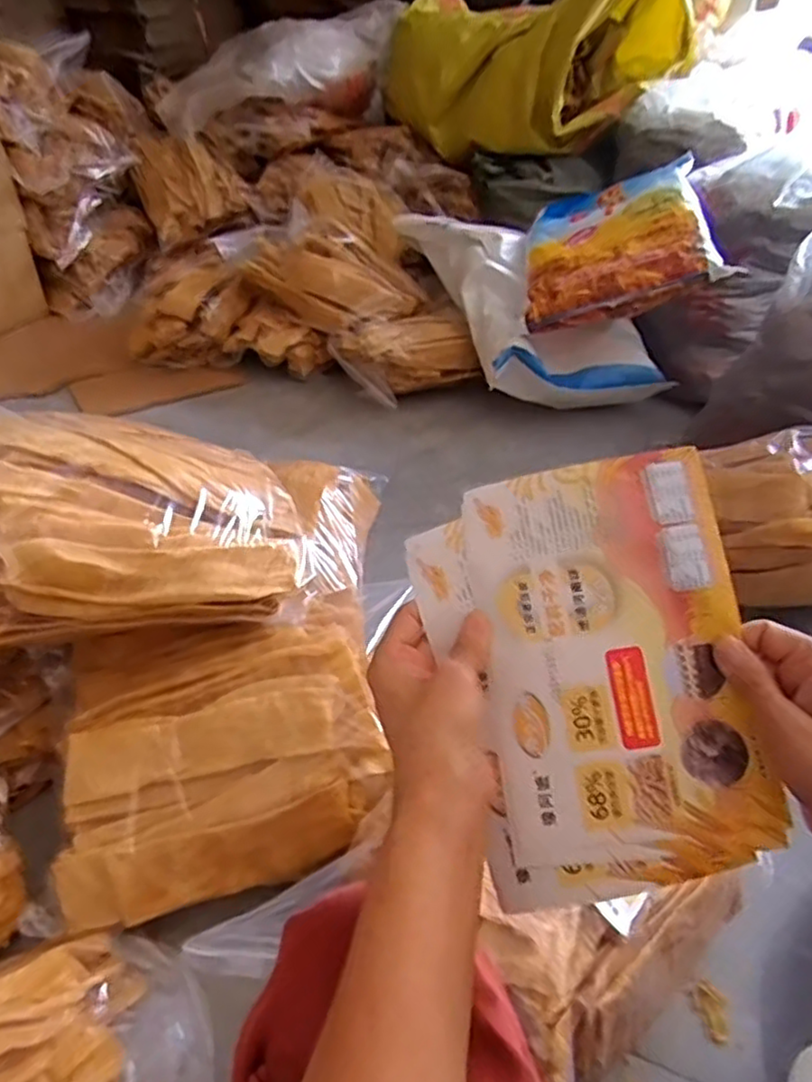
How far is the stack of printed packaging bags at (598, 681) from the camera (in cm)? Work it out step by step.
Endpoints: (542, 472), (648, 889)
Physical size ≈ 24.0 cm
Apparent size = sqrt((648 - 542)^2 + (889 - 472)^2) = 430 px
Focal length ≈ 680 px
Distance = focal length * physical size / apparent size = 680 * 24.0 / 430 = 38.0 cm
